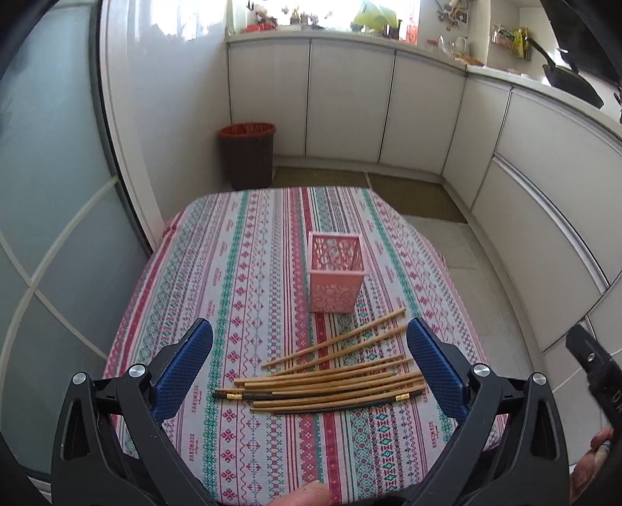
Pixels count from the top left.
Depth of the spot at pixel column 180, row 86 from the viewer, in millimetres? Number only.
559

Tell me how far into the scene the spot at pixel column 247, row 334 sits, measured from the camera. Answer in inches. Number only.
13.0

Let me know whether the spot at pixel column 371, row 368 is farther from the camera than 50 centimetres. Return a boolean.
false

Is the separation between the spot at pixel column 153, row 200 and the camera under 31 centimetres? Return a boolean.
false

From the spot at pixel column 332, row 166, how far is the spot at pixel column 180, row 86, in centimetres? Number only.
90.7

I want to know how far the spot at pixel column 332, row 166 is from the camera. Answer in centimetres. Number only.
127.4

